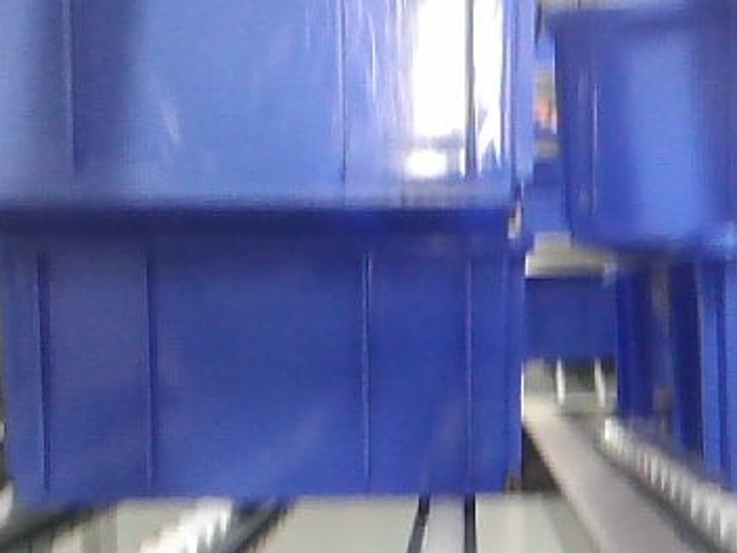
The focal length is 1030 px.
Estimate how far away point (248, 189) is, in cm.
54.0
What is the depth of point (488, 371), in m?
0.620
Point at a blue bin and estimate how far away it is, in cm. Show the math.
Location: (308, 355)
Edge pixels: (2, 360), (519, 355)
Size in pixels = sqrt((519 - 2)**2 + (360 - 355)**2) = 517 px
Actual size ~ 30.7 cm
Distance from the camera = focal length * actual size / size in pixels = 1030 * 30.7 / 517 = 61.2 cm
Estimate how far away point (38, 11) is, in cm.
53.6
